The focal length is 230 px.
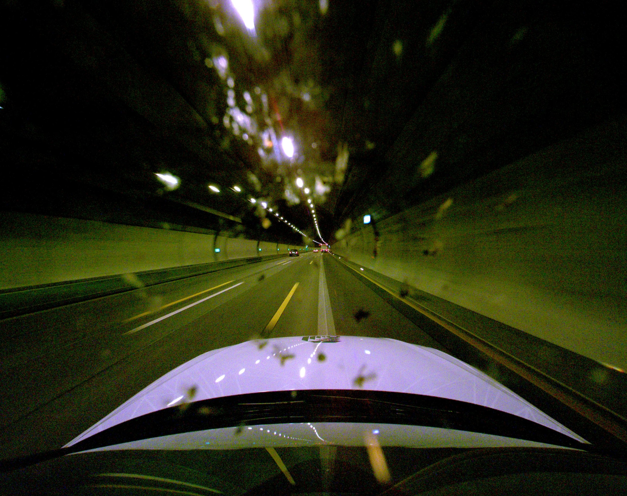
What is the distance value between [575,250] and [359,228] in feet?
57.2

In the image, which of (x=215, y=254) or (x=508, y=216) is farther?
(x=215, y=254)

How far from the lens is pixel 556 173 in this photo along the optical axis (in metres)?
3.59

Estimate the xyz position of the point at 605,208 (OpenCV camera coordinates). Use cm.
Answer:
(374, -49, 305)

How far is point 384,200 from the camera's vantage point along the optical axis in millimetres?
11618

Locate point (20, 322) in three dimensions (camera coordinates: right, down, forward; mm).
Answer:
(-6356, 1608, 5010)

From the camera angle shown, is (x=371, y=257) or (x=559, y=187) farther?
(x=371, y=257)

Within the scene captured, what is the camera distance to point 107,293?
7865mm

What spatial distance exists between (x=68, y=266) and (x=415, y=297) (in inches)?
605

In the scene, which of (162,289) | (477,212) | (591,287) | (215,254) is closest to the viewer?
(591,287)

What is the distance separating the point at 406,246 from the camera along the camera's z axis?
33.2 ft

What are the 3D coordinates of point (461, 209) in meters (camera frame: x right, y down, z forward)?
(3.72, -0.93, 6.05)

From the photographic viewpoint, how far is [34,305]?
5867 millimetres

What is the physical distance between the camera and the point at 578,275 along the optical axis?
3.32m

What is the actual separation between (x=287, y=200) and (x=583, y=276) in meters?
31.0

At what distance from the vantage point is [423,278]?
7.91 metres

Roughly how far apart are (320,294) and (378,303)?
214 centimetres

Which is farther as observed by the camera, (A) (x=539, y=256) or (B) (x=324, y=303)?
(B) (x=324, y=303)

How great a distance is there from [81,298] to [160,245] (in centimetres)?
1194

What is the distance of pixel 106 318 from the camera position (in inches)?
211

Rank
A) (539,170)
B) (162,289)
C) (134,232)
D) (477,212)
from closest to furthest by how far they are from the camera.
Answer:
(539,170)
(477,212)
(162,289)
(134,232)

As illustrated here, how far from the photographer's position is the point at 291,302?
22.4 ft

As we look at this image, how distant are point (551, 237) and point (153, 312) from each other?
26.9 ft
